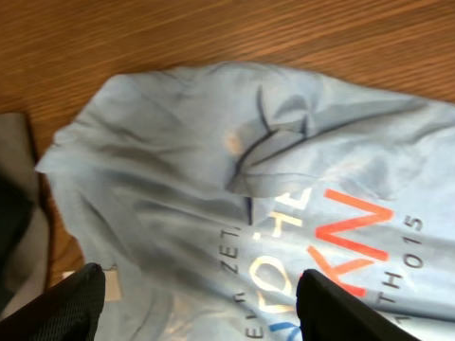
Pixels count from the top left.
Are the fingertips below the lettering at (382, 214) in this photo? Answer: yep
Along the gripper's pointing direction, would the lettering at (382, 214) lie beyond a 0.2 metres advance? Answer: nope
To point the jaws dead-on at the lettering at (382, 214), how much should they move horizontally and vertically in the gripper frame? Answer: 0.144 metres to the right, then 0.067 metres down
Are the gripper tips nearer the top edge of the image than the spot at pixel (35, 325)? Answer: yep
